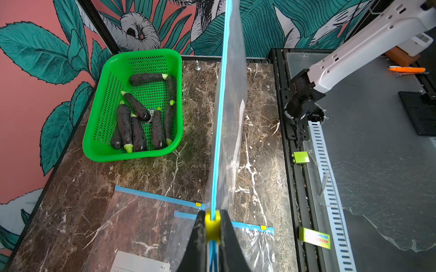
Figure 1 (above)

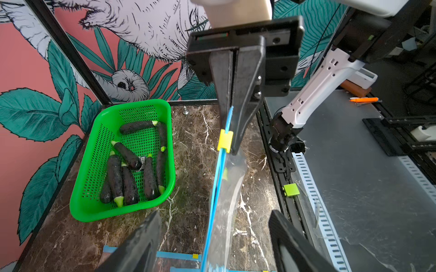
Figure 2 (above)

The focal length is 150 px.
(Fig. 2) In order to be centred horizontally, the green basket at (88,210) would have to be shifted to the right.
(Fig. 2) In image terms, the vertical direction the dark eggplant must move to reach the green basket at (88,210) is down.
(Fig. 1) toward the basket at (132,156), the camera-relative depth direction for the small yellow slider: farther
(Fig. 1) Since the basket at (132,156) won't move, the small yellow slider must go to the left in the image to meet it.
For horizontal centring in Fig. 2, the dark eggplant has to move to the right.
